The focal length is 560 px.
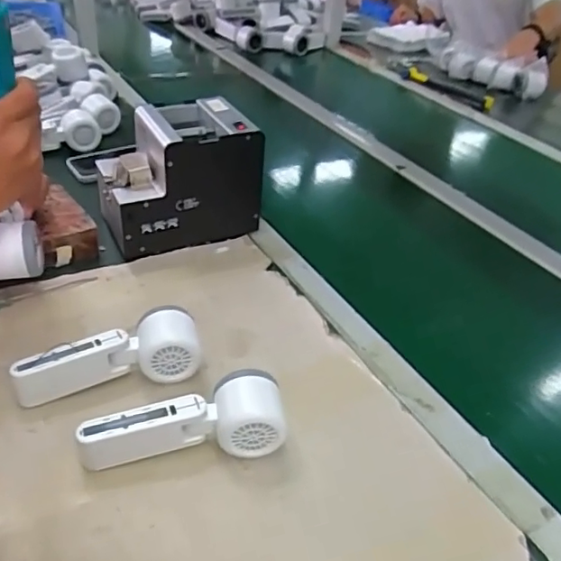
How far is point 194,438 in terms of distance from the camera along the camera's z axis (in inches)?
18.23

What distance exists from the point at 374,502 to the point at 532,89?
109.7 centimetres

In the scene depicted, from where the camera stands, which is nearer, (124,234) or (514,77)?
(124,234)

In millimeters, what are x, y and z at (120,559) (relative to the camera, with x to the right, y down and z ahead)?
(-113, 197, 388)

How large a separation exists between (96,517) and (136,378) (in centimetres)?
14.3

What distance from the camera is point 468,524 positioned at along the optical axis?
1.432 feet

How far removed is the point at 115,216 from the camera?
2.152ft

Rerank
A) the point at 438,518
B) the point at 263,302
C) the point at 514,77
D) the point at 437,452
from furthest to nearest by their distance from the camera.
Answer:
the point at 514,77
the point at 263,302
the point at 437,452
the point at 438,518

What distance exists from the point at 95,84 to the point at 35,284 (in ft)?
1.592

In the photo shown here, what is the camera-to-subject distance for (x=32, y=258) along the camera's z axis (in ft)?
1.864

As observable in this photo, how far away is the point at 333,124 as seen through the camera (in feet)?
3.534

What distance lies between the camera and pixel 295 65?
4.646 feet

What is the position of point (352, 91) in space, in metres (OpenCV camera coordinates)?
(0.176, -0.468, 1.423)

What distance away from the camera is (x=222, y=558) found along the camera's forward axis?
1.302 feet

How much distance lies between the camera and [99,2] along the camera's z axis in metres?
1.886

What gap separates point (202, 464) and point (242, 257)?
0.297m

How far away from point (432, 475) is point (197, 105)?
1.653 ft

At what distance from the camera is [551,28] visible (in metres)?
1.364

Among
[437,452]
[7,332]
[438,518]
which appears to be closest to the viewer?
[438,518]

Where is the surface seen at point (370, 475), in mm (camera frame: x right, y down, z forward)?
(73, 161, 465)

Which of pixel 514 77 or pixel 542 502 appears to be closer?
pixel 542 502

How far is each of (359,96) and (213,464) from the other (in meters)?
1.164

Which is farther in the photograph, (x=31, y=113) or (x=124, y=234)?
(x=124, y=234)
